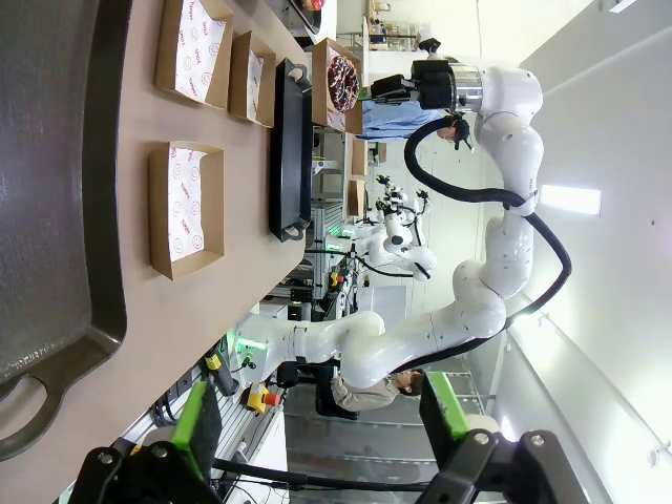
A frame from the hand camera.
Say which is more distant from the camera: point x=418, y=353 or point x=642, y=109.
point x=642, y=109
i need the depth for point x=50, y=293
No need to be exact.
approximately 24 cm
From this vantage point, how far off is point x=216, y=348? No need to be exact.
approximately 81 cm
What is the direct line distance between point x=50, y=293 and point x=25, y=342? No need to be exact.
approximately 4 cm
